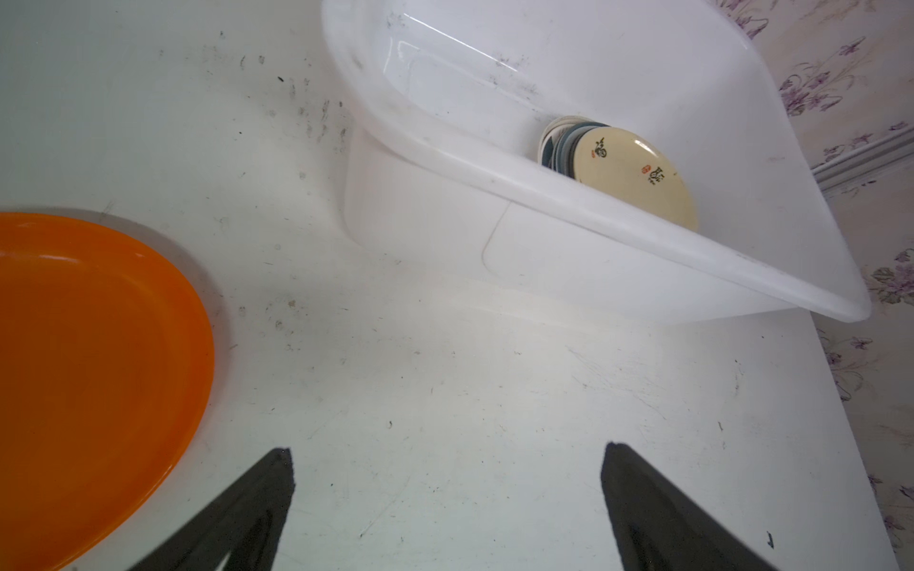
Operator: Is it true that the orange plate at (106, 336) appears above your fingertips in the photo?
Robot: Yes
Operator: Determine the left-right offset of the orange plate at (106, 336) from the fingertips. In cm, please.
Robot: 17.1 cm to the left
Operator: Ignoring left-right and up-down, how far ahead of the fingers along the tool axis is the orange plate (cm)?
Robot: Approx. 6.8 cm
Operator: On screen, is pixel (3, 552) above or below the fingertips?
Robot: Below
